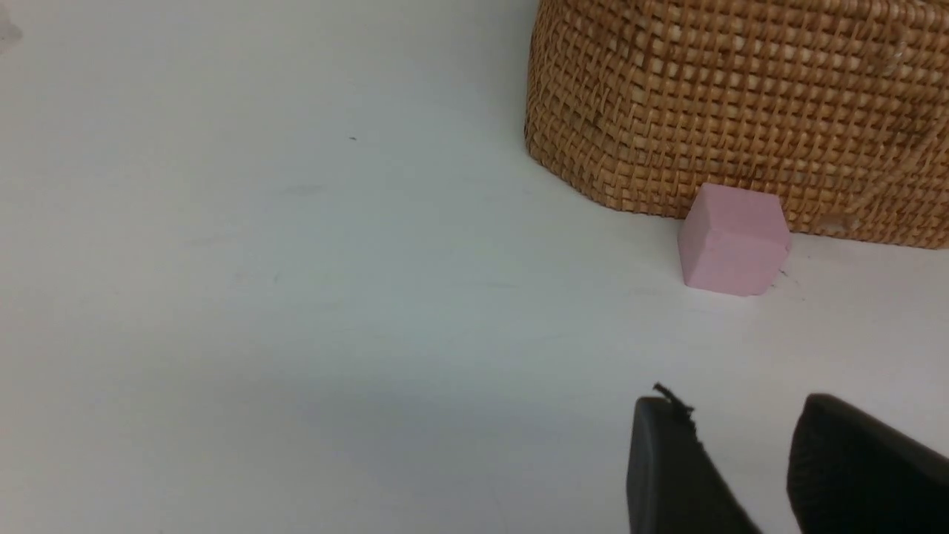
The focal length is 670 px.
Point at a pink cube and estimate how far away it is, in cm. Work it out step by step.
Location: (732, 241)
Edge pixels: (680, 231), (788, 251)
Apparent span = √((788 - 680)² + (251 - 231)²) = 110 px
True span ≈ 5.1 cm
Depth = focal length × true span / apparent span = 670 × 5.1 / 110 = 31.1 cm
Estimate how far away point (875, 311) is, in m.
0.310
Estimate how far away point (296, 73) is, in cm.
40.0
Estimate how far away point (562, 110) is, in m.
0.331
